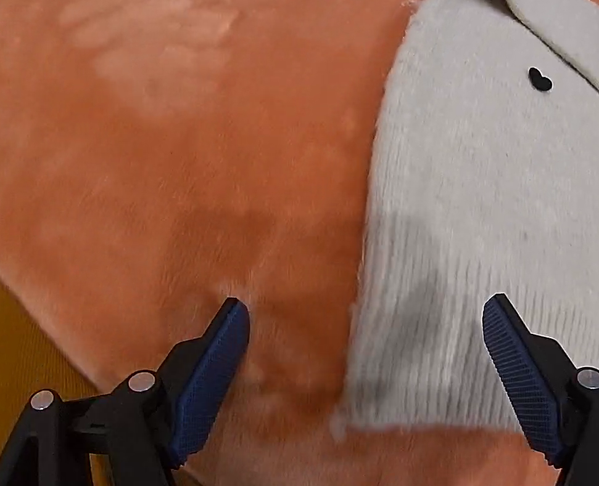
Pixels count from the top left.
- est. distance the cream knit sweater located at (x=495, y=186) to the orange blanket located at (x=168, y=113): 0.141 m
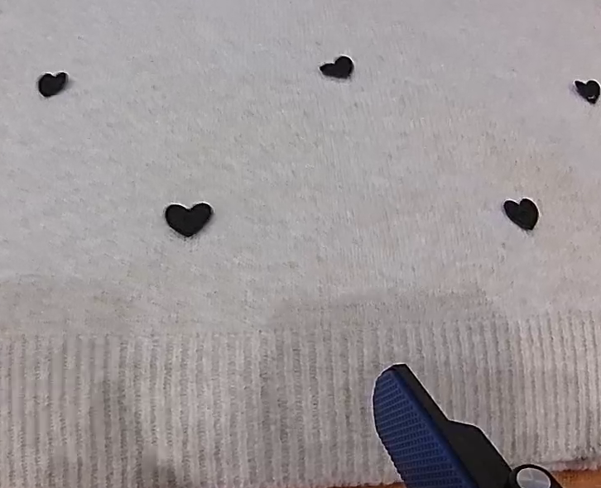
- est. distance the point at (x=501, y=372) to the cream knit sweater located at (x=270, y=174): 0.127 m
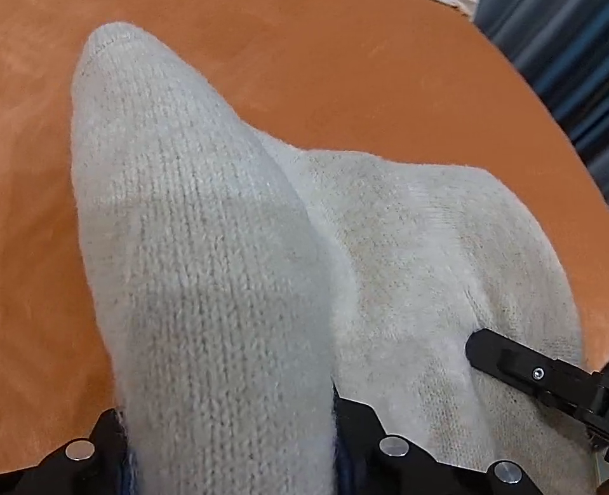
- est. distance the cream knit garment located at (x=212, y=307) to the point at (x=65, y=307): 0.137 m
